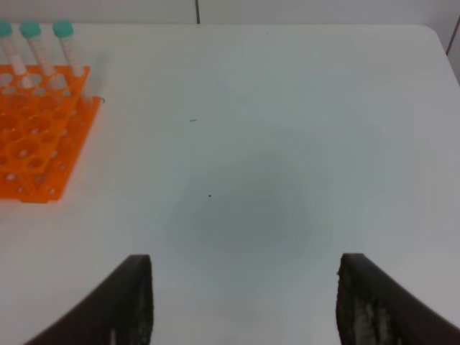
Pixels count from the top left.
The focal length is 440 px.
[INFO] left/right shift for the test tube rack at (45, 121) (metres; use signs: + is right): -0.19
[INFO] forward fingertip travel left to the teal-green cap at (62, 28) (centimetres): 40
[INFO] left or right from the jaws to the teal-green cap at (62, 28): left
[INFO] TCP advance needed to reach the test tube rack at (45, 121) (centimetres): 35
